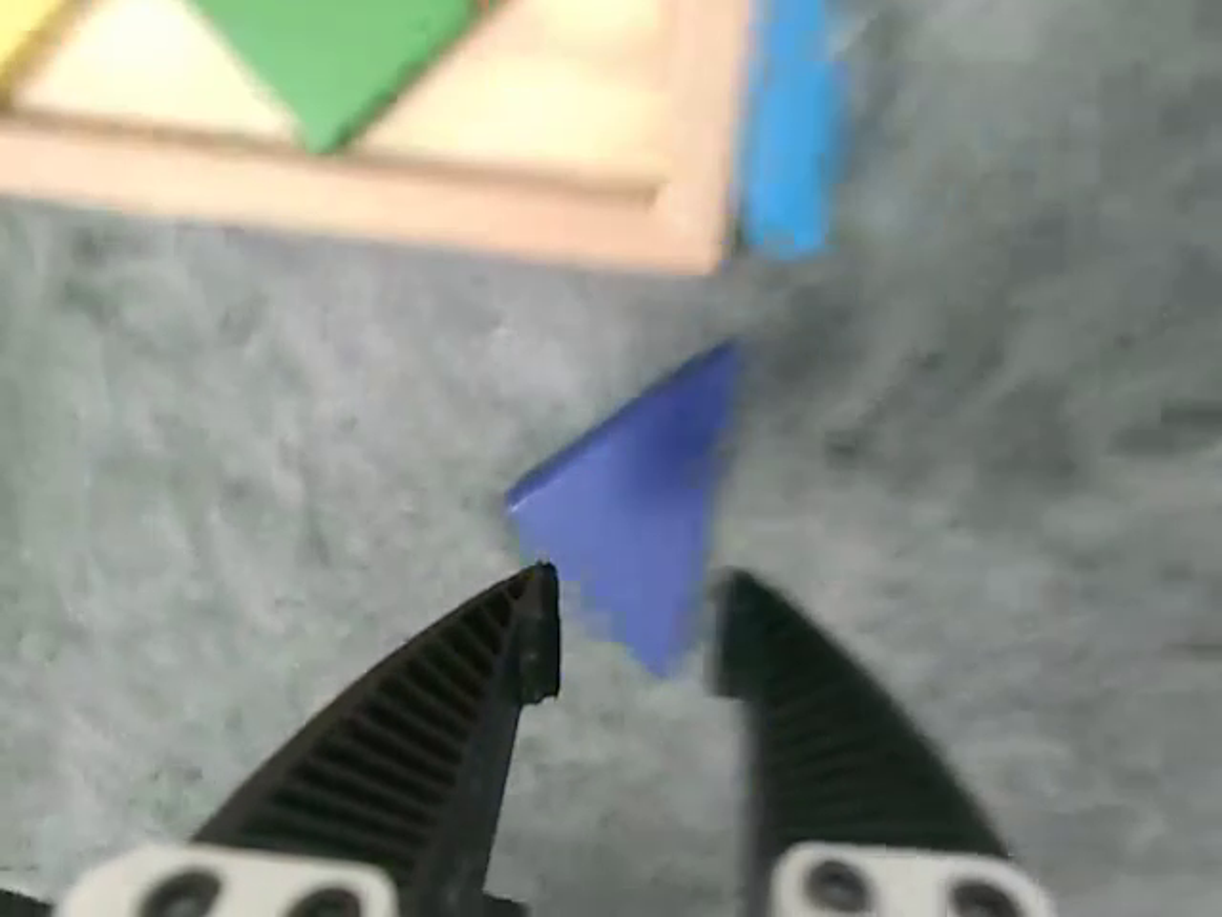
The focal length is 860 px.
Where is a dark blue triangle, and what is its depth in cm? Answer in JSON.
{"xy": [640, 507], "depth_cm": 15.0}
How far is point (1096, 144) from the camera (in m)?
0.129
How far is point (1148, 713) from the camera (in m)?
0.171
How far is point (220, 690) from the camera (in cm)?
17.3
